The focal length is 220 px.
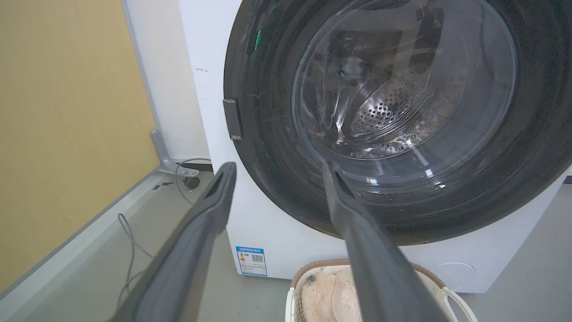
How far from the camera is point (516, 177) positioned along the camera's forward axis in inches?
11.94

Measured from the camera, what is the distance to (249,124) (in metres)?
0.336

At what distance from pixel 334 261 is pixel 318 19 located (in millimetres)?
446

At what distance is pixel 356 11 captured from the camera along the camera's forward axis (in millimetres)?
278

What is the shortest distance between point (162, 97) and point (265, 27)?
0.872 m

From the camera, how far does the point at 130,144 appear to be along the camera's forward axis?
2.877 feet

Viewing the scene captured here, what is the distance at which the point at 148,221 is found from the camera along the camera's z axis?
2.741ft

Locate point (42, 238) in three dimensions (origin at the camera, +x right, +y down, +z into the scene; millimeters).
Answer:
(-690, 237, 585)

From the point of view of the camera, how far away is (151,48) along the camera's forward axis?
865 mm

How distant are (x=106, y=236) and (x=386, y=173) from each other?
0.949 metres

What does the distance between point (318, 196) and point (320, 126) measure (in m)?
0.123

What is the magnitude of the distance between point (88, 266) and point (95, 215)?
0.168 metres

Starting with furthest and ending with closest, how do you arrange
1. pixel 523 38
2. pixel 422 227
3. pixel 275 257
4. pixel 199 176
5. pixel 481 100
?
pixel 199 176
pixel 275 257
pixel 422 227
pixel 481 100
pixel 523 38

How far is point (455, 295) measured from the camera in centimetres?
37.4

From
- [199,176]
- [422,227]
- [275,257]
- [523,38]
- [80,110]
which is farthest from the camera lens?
[199,176]

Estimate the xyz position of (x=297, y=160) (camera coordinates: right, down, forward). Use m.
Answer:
(0.023, 0.010, 0.378)

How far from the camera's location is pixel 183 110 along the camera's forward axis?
98.4 centimetres

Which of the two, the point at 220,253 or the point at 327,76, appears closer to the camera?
the point at 327,76

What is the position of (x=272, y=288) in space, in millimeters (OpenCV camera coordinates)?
(-31, 355, 580)

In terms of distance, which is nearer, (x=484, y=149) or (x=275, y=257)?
(x=484, y=149)

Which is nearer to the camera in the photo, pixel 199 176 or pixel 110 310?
pixel 110 310

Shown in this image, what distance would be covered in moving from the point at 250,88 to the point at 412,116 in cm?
26.8

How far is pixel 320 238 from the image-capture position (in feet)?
1.528
